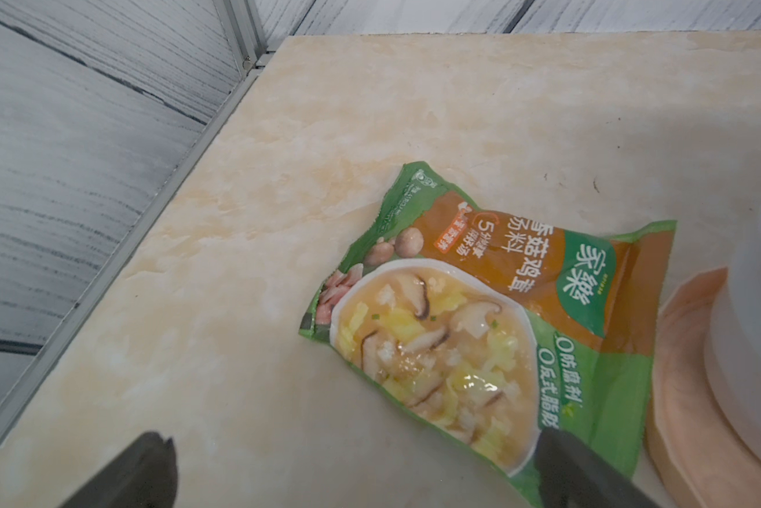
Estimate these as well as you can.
[INFO] fingers to the soup packet located at column 493, row 315 forward along the tool axis: 78 mm
[INFO] the soup packet located at column 493, row 315 lateral offset from the gripper axis: 69 mm right
